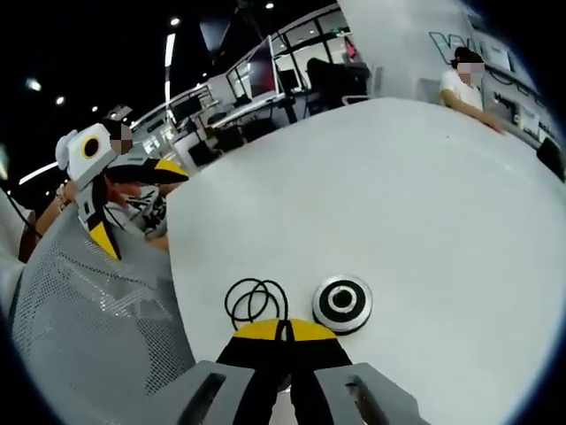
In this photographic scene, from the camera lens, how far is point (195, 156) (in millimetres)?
2648

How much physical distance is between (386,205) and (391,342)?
0.465 ft

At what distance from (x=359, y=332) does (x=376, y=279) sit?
46mm

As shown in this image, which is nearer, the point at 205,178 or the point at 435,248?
the point at 435,248

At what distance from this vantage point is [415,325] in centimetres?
9.7

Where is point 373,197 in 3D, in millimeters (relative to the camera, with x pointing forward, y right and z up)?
(201, 104, 33)

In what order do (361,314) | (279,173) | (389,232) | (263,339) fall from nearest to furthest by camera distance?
1. (263,339)
2. (361,314)
3. (389,232)
4. (279,173)

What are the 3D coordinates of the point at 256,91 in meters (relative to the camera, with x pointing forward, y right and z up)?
(0.649, -0.125, 0.576)

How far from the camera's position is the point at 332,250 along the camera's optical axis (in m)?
0.17

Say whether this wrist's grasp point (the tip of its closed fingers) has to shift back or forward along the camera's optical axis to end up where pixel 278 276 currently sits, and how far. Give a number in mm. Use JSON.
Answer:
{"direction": "forward", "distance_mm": 41}

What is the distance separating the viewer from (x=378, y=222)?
17.4cm

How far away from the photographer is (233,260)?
0.648 feet

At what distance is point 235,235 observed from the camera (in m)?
0.23

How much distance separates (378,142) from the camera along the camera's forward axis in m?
0.30

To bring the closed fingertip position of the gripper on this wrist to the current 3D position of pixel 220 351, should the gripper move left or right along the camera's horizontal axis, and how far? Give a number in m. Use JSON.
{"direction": "left", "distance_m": 0.058}

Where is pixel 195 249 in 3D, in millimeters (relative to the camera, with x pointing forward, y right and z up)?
(232, -120, -32)

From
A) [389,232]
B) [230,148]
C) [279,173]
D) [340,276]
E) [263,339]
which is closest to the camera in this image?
[263,339]

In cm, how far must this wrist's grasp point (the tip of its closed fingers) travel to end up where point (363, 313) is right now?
5.2

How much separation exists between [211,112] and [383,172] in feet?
12.88

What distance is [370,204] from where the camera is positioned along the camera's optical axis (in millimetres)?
195

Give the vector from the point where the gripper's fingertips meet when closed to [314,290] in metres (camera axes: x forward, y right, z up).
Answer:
(0.021, 0.020, 0.008)

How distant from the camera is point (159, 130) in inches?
121.04

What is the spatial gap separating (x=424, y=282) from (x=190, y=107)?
10.276 feet

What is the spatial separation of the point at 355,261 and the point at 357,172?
0.491ft

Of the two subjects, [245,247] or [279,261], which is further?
[245,247]

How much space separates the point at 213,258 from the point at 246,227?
5.6 centimetres

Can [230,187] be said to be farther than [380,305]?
Yes
